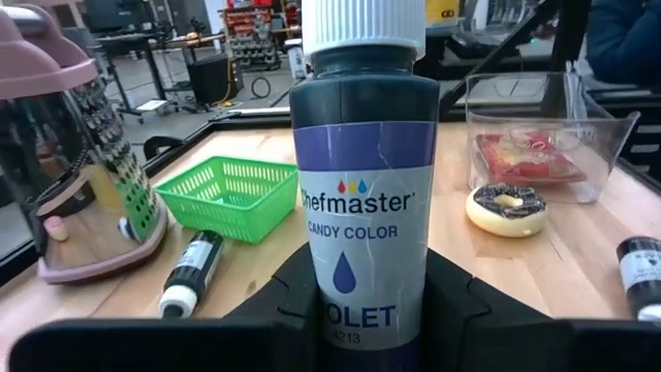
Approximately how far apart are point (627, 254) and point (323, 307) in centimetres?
32.4

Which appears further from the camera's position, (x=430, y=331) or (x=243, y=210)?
(x=243, y=210)

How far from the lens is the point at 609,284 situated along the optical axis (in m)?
0.283

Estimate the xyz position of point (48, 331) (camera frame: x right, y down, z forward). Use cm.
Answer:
(-3.0, 1.5, 3.5)

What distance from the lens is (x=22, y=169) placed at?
29.5 cm

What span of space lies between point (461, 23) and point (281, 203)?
36.79 inches

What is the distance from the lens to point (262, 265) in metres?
0.346

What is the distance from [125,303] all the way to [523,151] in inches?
18.00

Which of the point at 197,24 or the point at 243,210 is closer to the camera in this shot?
the point at 243,210

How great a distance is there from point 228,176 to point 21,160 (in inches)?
8.67

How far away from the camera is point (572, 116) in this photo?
1.886 feet

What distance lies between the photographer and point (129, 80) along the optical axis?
13.503ft

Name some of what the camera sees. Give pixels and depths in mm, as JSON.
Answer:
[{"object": "violet food-colour bottle", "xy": [360, 186], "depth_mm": 62}]

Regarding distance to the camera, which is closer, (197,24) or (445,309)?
(445,309)

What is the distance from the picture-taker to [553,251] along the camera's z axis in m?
0.325

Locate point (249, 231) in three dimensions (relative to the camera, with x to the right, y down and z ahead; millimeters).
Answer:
(-91, 46, 361)

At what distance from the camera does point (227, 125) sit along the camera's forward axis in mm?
766

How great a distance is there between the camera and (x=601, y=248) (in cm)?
32.4
